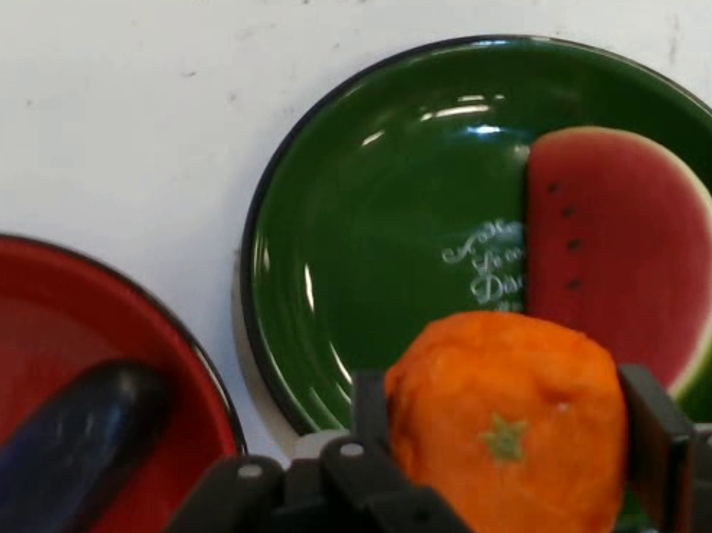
* **the spot at pixel (179, 48) or the spot at pixel (552, 506) farther away:** The spot at pixel (179, 48).
* **measured distance the spot at pixel (487, 438) to the spot at pixel (204, 172):** 27.0cm.
* **closer to viewer the spot at pixel (449, 377) vs the spot at pixel (348, 286):** The spot at pixel (449, 377).
* **estimated depth of the spot at pixel (204, 172):** 40.4cm.
